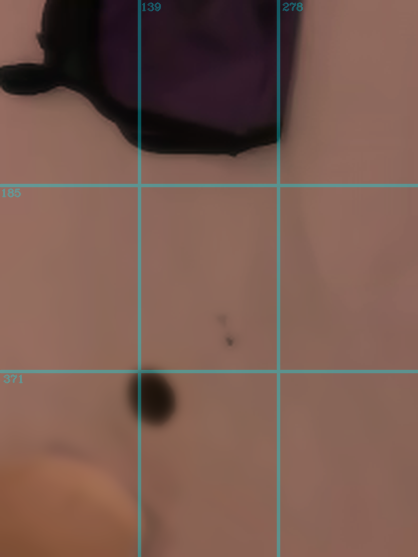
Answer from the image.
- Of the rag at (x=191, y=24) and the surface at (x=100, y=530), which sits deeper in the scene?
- the surface at (x=100, y=530)
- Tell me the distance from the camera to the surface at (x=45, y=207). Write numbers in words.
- twenty-six inches
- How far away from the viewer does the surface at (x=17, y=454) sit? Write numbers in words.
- twenty-eight inches
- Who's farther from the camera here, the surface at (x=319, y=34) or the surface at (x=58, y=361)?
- the surface at (x=58, y=361)
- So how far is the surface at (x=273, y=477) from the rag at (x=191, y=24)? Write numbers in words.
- eight inches
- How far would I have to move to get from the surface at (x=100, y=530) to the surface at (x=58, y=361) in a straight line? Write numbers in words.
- three inches
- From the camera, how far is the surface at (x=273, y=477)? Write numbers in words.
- twenty-four inches
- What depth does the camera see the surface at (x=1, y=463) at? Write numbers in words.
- twenty-six inches
